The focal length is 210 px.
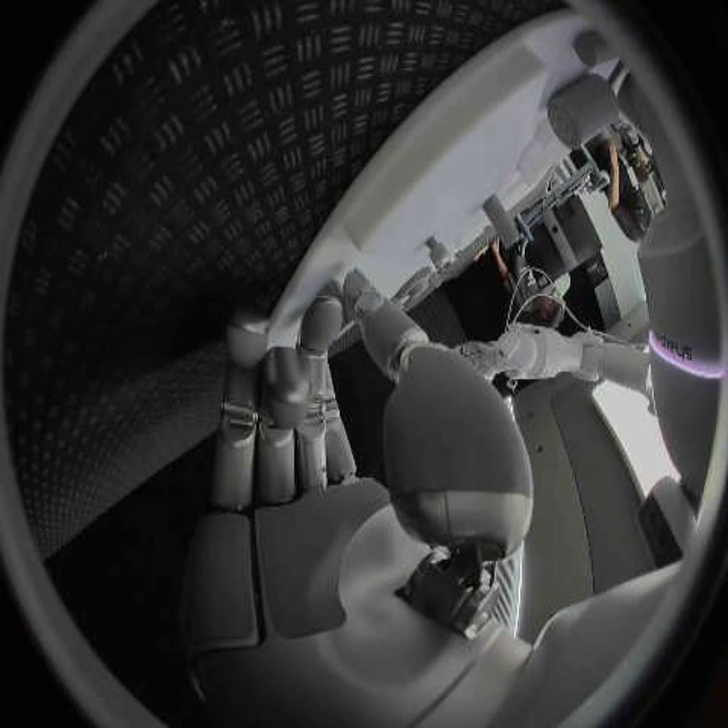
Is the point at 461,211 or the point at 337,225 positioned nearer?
the point at 337,225

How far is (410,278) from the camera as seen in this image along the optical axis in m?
0.273

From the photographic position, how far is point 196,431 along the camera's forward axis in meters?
0.166

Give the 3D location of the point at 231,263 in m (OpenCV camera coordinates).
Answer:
(-0.048, -0.030, 0.065)

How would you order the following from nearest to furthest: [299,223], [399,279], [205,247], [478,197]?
[205,247], [299,223], [478,197], [399,279]

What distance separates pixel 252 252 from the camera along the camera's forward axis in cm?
6.9

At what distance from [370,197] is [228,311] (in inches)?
3.02

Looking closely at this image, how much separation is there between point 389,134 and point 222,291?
0.085 meters

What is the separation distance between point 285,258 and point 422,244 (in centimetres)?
9.4

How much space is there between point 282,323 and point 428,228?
4.04 inches

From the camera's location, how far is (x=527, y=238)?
3.066ft

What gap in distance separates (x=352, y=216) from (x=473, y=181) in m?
0.074

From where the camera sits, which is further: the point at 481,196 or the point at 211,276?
the point at 481,196

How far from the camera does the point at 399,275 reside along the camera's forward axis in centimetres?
22.3

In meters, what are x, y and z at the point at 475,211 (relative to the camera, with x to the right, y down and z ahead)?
(0.100, -0.104, 0.140)

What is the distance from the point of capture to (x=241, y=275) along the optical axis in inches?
2.93

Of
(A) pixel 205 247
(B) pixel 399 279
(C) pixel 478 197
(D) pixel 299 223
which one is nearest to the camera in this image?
(A) pixel 205 247

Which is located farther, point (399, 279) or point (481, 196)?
point (399, 279)

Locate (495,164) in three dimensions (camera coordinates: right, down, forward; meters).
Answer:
(0.077, -0.090, 0.079)

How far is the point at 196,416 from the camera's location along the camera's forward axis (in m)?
0.142

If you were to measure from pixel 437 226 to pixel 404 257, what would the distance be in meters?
0.028

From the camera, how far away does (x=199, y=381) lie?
0.110m

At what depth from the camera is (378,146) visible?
0.207 ft
